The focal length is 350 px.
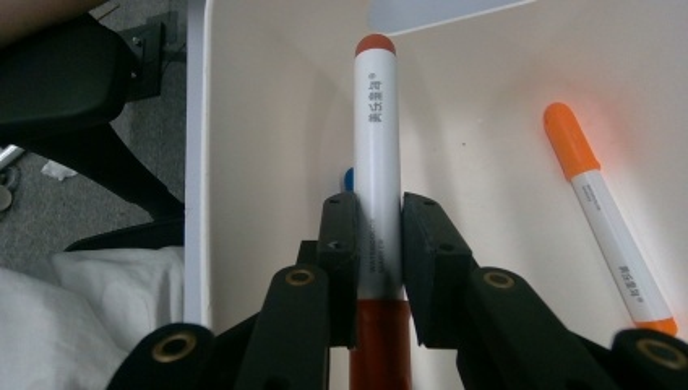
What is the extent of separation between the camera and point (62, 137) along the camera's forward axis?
0.321 meters

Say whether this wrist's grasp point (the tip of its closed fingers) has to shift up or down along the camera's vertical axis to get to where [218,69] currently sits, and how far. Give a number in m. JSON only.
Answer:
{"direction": "up", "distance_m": 0.041}

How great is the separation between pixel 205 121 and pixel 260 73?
44mm

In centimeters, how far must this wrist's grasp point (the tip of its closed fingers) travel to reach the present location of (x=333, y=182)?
8.5

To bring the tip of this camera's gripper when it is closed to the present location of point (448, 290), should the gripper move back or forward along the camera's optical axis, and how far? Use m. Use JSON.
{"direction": "back", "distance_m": 0.038}

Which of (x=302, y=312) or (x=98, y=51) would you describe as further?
(x=98, y=51)

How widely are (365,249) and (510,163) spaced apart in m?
0.156

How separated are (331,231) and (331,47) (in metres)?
0.107

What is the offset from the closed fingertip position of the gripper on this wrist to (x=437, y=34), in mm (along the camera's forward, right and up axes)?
(51, 35, 81)

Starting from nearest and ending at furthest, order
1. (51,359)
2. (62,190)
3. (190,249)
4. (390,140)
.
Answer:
(390,140) → (190,249) → (51,359) → (62,190)

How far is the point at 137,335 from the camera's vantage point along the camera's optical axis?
1.005 feet

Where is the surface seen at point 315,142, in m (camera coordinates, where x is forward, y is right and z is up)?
(0.174, -0.014, 0.026)

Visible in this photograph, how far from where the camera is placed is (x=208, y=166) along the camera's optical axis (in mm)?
84

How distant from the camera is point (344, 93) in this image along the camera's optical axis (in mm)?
189

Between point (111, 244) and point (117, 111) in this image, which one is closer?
point (117, 111)

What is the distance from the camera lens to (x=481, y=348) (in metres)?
0.065

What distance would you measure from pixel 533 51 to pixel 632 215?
0.341 ft

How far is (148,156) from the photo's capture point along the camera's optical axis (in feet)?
3.572

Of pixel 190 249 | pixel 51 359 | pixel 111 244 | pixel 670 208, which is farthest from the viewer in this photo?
pixel 111 244

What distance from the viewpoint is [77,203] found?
3.530 ft

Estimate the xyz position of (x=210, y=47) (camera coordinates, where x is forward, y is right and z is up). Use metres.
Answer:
(0.095, -0.036, 0.040)

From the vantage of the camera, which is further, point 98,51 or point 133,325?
point 133,325

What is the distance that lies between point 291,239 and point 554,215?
168mm

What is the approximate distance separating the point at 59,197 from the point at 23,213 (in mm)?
122

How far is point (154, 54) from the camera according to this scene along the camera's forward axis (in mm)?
1193

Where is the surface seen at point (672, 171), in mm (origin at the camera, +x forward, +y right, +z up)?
(168, 158, 11)

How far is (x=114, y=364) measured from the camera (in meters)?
0.282
